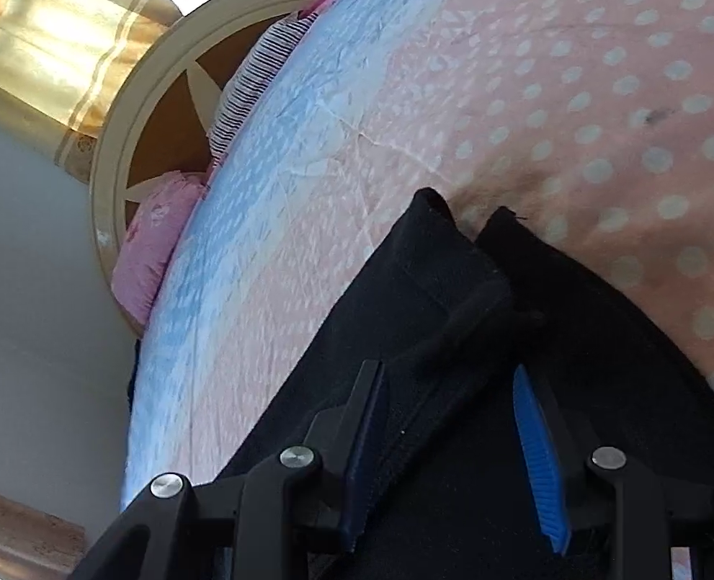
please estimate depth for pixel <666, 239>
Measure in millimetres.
104 millimeters
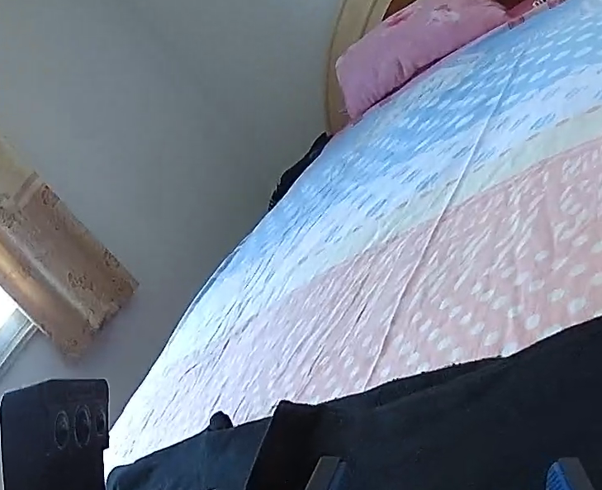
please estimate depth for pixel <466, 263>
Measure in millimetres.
345 millimeters
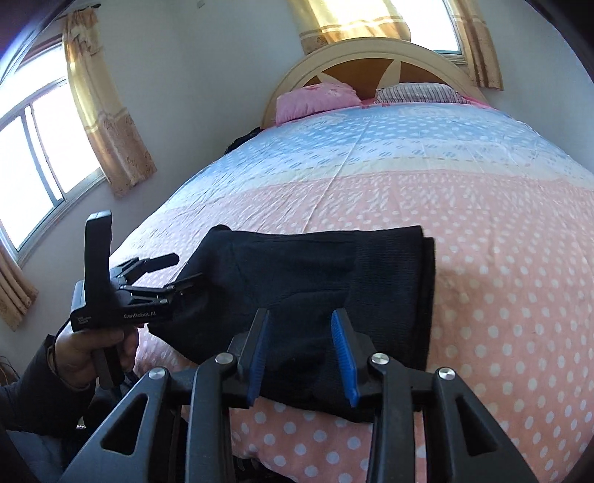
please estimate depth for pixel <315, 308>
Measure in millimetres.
169 millimeters
